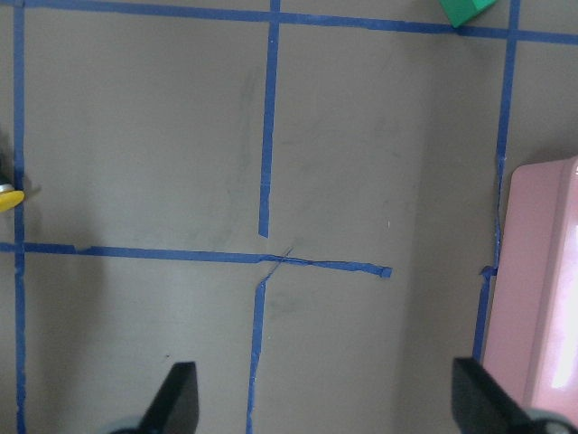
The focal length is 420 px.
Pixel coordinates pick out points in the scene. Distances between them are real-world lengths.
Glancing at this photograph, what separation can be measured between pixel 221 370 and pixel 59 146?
0.28m

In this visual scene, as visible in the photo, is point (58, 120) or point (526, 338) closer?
point (526, 338)

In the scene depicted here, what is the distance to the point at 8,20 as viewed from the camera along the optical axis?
0.39 m

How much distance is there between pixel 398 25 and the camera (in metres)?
0.41

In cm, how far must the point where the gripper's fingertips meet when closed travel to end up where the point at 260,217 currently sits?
27.5

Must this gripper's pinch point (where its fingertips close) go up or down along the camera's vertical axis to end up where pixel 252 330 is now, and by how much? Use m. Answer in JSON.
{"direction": "down", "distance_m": 0.060}

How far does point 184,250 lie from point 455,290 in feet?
0.94

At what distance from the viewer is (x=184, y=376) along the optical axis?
5.24 inches

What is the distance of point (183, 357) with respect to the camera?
1.444ft

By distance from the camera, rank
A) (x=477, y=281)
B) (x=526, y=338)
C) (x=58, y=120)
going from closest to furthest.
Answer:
(x=526, y=338) → (x=58, y=120) → (x=477, y=281)

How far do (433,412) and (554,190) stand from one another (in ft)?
0.88

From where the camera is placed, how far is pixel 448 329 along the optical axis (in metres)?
0.45

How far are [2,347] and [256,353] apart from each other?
10.32 inches

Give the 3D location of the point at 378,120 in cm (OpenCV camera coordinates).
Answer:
(8.9, -9.8, 41.9)

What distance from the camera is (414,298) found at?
1.454 ft

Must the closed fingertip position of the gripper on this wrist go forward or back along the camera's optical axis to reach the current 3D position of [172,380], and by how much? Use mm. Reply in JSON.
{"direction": "back", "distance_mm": 29}

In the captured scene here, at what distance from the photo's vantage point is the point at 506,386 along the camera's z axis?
0.40m

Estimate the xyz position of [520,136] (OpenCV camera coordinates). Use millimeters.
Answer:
(235, -83, 427)

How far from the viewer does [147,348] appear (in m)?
0.44

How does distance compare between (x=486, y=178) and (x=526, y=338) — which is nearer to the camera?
(x=526, y=338)

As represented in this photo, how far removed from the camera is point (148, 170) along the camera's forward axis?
0.42 m

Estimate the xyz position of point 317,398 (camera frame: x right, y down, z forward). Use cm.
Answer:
(3.0, 19.4, 45.2)

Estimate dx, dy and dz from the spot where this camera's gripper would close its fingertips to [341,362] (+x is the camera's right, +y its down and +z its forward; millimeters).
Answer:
(43, 96, 288)

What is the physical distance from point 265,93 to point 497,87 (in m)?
0.23

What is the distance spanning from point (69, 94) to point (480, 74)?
0.40 m

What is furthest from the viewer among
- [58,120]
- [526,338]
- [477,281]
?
[477,281]
